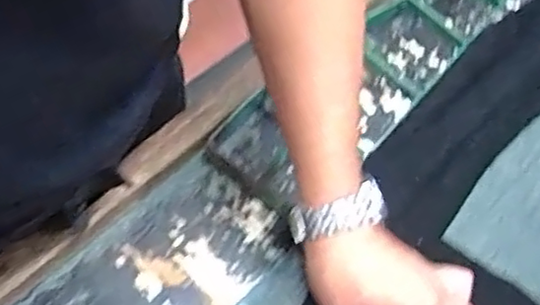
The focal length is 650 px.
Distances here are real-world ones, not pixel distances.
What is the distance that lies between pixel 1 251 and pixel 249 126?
0.712 feet

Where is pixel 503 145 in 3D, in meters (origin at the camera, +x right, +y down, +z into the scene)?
(0.203, -0.006, 0.559)

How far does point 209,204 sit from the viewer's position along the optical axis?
0.52 metres

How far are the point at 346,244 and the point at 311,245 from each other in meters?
0.02

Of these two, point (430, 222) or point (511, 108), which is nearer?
point (430, 222)

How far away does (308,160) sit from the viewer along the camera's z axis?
1.398 feet

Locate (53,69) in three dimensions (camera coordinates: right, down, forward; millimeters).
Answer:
(-93, -35, 291)

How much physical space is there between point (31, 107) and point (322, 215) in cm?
20.1

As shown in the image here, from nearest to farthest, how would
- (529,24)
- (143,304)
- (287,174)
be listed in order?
(143,304) < (287,174) < (529,24)

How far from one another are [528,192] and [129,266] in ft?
1.07

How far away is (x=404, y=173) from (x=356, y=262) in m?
0.14

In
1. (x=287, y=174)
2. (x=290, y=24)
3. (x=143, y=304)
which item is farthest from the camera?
(x=287, y=174)

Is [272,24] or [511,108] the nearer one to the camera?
[272,24]

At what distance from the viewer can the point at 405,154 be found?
54.8 cm

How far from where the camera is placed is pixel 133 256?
0.49 metres

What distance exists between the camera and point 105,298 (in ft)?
1.55

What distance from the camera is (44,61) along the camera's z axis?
0.28 m

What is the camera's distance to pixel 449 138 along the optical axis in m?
0.56

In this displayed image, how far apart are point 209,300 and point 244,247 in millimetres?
50

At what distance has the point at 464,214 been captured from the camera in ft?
1.69

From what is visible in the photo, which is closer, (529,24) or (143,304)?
(143,304)

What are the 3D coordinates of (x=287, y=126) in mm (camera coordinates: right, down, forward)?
(12, -16, 430)

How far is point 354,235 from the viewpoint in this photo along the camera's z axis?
43.1 centimetres
